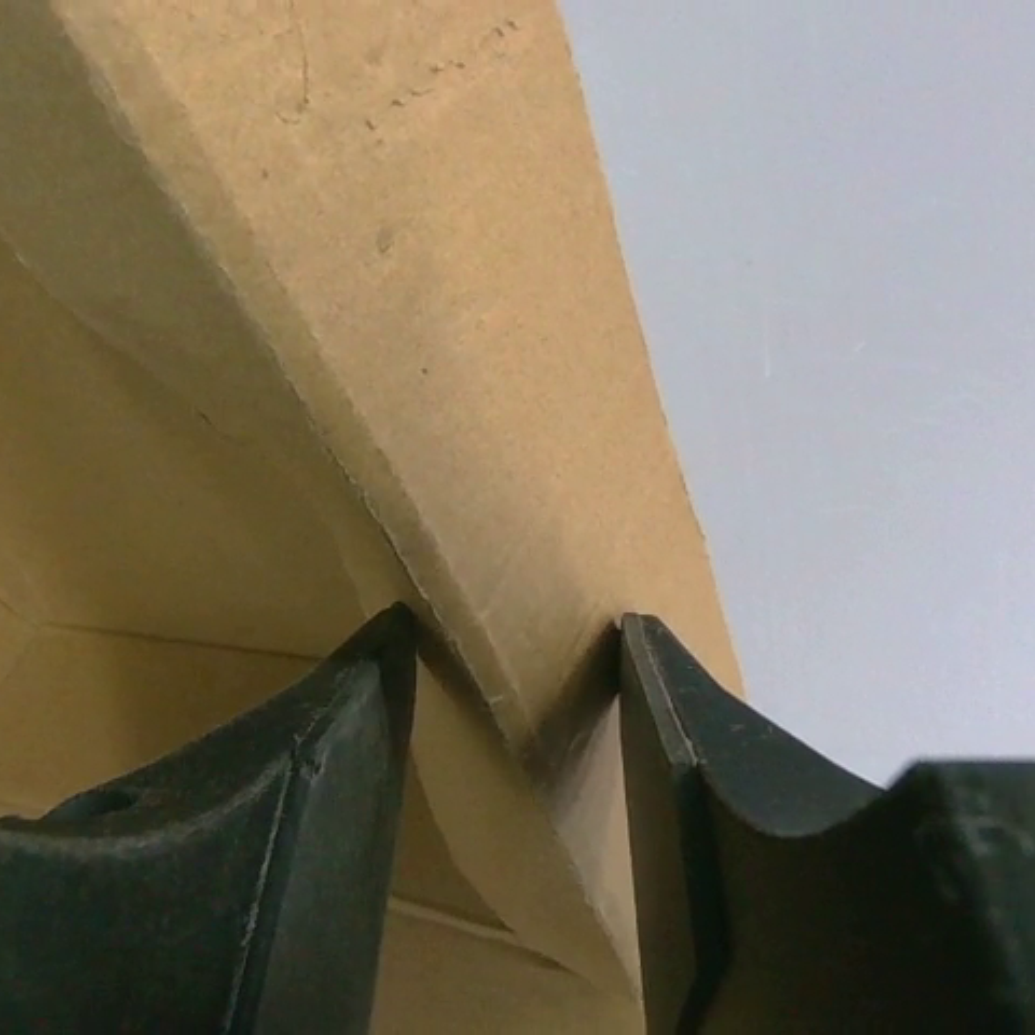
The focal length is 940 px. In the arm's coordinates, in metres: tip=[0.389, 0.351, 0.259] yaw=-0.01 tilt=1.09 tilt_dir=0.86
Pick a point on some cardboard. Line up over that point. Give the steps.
Cardboard: pixel (26, 550)
Where the gripper would land: (519, 630)
Error right in the picture ≈ 0.010 m (as if seen from straight overhead; perspective puts the point's pixel left of the landing spot)
Error up in the picture ≈ -0.012 m (as if seen from straight overhead; perspective puts the point's pixel above the landing spot)
Picture right, in the arm's axes = (cos(yaw), sin(yaw)) = (cos(-0.01), sin(-0.01)) = (1.000, -0.010)
Picture up, in the arm's axes = (-sin(yaw), cos(yaw)) = (0.010, 1.000)
Move = error right * picture right + error up * picture up = 0.010 * (1.000, -0.010) + (-0.012) * (0.010, 1.000) = (0.010, -0.012) m
Goal = tip + move = (0.389, 0.351) + (0.010, -0.012) = (0.399, 0.339) m
Distance to move = sqrt(0.010^2 + (-0.012)^2) = 0.016 m
Lined up already (within 0.02 m)? 0.016 < 0.02, so yes
